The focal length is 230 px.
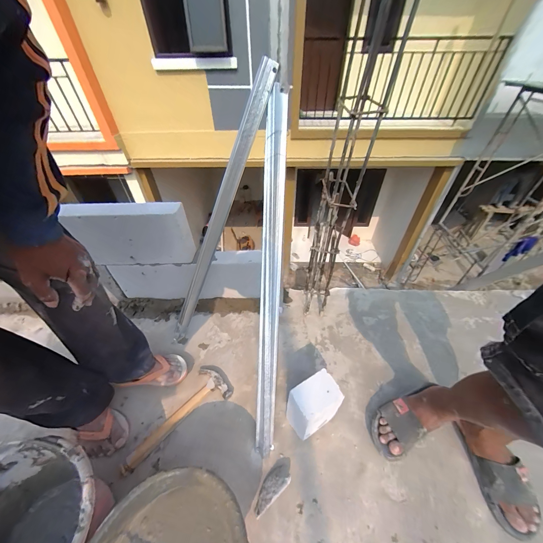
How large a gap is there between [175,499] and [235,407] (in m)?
0.263

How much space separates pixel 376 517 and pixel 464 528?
0.190 metres

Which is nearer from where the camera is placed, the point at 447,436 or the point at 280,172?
the point at 280,172

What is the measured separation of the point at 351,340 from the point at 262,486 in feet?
1.687

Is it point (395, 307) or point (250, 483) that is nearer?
point (250, 483)

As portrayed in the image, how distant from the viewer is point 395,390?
72.7cm

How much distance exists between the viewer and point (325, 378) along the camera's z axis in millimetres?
558

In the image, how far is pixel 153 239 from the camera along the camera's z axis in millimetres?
775

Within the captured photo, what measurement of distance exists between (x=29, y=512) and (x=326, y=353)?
83.0cm

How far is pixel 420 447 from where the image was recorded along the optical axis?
623 millimetres

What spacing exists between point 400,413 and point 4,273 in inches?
35.09

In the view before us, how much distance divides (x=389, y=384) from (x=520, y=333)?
1.868 ft

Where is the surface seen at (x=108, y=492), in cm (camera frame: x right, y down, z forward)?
(-40.0, 54.1, 57.3)

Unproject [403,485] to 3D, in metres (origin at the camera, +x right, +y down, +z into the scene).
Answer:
(0.320, 0.521, 0.569)

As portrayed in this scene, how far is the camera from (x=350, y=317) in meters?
0.937

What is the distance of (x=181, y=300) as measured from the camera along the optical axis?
0.963 metres

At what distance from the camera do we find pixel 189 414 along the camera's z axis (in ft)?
2.256

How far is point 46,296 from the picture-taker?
37.9 centimetres

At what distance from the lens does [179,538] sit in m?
0.422

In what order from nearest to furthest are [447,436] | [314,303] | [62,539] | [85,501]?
[85,501], [62,539], [447,436], [314,303]

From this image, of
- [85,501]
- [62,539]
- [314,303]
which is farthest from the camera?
[314,303]

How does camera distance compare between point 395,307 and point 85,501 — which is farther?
point 395,307

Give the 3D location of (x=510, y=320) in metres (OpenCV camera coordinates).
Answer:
(0.279, 0.057, 0.274)
